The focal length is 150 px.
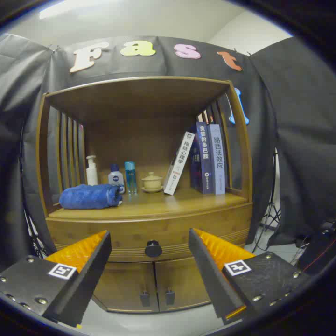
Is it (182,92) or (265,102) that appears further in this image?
(265,102)

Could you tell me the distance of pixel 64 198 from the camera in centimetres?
33.5

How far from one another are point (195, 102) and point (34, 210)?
0.928 m

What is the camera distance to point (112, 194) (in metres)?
0.375

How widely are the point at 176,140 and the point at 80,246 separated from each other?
64.6 centimetres

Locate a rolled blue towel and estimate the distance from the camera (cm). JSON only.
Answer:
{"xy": [90, 196], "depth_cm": 35.4}

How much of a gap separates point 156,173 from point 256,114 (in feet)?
2.640

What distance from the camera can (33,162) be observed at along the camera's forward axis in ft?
1.767

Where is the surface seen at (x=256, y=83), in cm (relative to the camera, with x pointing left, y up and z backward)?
(-73.6, 77.2, -86.9)

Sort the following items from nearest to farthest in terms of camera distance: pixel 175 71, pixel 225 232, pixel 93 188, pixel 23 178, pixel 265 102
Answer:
pixel 225 232, pixel 93 188, pixel 23 178, pixel 175 71, pixel 265 102

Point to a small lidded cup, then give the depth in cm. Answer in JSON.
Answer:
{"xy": [152, 182], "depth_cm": 56.6}

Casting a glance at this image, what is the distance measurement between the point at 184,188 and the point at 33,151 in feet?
2.501

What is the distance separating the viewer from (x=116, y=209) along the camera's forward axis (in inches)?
14.52

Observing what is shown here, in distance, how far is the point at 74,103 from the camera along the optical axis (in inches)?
14.60

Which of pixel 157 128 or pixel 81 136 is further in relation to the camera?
pixel 157 128

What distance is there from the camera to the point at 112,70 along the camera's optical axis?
66.6 centimetres

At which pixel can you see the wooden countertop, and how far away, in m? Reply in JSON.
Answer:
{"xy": [174, 205], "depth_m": 0.391}

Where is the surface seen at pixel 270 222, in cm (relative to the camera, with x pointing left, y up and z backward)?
(-97.4, -55.6, -109.1)

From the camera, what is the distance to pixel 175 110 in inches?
23.35

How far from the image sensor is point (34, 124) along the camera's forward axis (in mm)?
540
